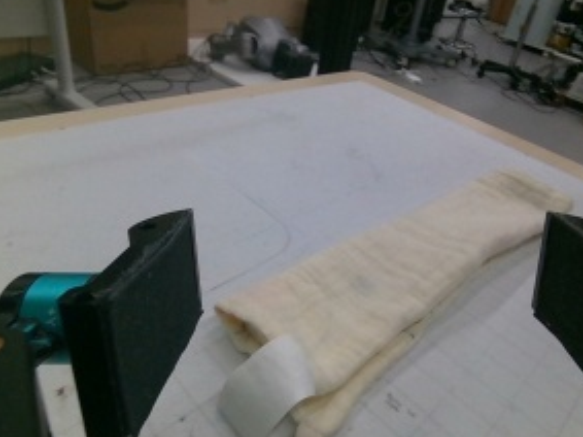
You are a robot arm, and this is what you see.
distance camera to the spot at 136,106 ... 47.4 cm
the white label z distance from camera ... 18.3 cm
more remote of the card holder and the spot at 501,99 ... not in the image
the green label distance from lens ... can't see any green label
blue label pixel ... blue label not found
